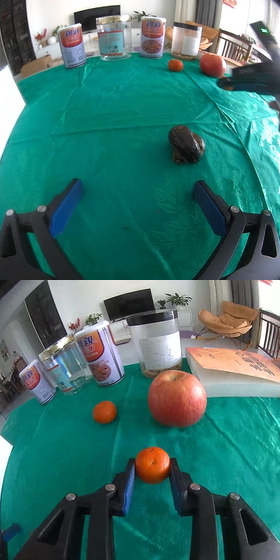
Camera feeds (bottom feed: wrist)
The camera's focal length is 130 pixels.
the depth at point column 98, row 467?

It's 14.6 cm away.

If you measured straight from point column 162, row 376 to the apple at column 177, row 398 with a ruler, what would you get?

That's roughly 3.2 cm.

Q: distance between point column 105, row 499 and the green tablecloth at column 247, row 452?

Straight line: 14.7 cm.

Would you say the green tablecloth at column 247, row 452 sits under 7 cm away from the camera? Answer yes or no.

No.

Depth check: which is nearer the camera, the apple at column 177, row 398 or point column 62, row 513?

That would be point column 62, row 513.

Need depth of point column 214, row 447 from the camera.

About 12.6 cm from the camera.

Find the distance between point column 63, row 428 and point column 98, row 467.

My estimate is 11.7 cm.

